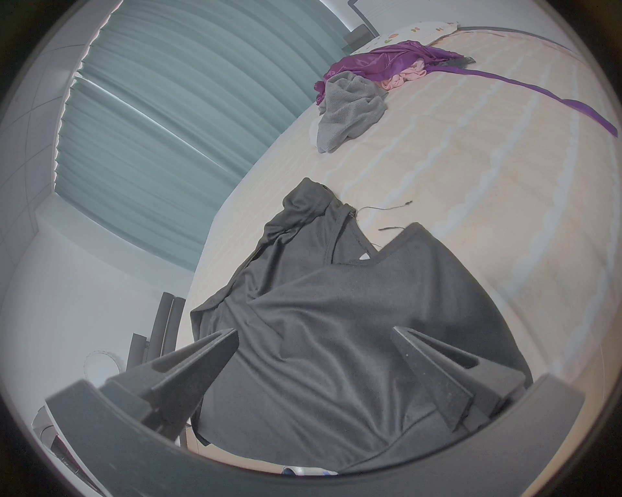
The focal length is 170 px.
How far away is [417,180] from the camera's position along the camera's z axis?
0.17 m

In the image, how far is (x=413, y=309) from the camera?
12.0 centimetres

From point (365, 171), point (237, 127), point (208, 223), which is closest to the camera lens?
point (365, 171)

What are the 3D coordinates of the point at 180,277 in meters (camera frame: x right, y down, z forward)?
(-1.874, 0.416, 2.021)

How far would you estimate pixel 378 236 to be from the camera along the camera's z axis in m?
0.18

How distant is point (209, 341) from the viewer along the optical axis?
0.07 meters

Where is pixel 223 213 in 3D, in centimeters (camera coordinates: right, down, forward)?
(-59.9, -23.8, 106.5)

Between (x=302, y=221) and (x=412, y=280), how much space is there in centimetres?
19.4

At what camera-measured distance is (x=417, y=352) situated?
61 millimetres

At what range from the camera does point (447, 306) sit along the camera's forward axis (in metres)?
0.10

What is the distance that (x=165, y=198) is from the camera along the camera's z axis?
1.42 meters

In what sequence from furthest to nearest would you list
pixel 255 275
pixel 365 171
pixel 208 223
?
1. pixel 208 223
2. pixel 255 275
3. pixel 365 171

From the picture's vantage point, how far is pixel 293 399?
0.15 meters

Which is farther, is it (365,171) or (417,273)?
(365,171)

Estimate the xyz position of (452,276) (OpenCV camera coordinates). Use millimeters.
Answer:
(113, 23, 108)

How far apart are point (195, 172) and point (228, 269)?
4.844 feet

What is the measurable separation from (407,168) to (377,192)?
0.05m

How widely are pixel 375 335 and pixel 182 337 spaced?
0.85m

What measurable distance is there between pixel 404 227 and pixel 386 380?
0.14 meters

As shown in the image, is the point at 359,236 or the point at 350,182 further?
the point at 350,182

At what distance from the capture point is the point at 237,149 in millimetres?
1321

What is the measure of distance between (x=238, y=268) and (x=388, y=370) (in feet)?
1.25

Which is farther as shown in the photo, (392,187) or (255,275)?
(255,275)
